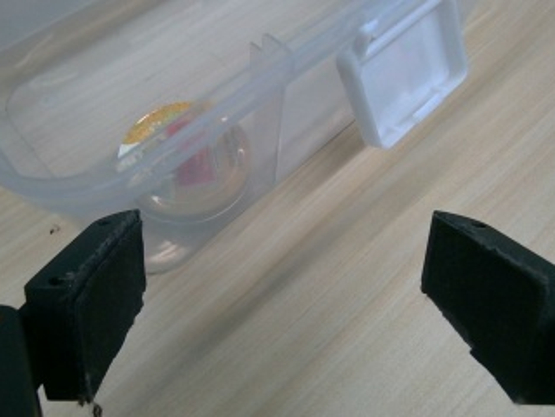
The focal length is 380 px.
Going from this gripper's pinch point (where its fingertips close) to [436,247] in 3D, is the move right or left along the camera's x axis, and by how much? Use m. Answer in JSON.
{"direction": "right", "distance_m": 0.037}

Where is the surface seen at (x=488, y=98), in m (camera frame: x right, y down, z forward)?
(0.139, -0.073, 0.259)

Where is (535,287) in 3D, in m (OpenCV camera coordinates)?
(0.045, 0.014, 0.069)

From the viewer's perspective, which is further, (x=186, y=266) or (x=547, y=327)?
(x=186, y=266)

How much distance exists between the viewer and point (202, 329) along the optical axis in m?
0.19

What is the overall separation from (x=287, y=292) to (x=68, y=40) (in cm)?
23.9

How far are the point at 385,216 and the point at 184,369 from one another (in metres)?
0.14

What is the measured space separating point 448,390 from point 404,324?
34mm

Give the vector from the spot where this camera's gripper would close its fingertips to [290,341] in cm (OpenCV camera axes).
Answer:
(0.5, 5.8, 7.4)

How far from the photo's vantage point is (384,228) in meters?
0.22

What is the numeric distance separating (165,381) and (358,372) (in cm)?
9.3

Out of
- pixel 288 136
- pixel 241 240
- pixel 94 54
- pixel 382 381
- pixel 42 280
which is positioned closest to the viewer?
pixel 42 280

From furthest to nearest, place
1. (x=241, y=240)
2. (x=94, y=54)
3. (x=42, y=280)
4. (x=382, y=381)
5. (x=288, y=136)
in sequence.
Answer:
(x=94, y=54), (x=288, y=136), (x=241, y=240), (x=382, y=381), (x=42, y=280)

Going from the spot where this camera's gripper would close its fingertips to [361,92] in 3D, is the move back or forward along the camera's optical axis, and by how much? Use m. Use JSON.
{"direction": "forward", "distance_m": 0.048}

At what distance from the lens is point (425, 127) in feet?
0.81

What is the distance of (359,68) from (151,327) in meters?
0.15

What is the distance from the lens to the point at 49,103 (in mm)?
240

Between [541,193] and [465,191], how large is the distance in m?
0.04

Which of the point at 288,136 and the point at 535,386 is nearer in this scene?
the point at 535,386

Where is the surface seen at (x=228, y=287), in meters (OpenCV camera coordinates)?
(-0.026, 0.042, 0.197)

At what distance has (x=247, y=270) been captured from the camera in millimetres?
201

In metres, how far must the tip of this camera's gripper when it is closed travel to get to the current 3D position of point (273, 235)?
0.10

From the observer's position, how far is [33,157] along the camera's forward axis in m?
0.22

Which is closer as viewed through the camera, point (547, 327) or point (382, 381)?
point (547, 327)

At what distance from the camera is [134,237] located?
0.286 ft

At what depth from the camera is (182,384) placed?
0.18 meters

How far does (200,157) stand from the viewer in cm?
22.8
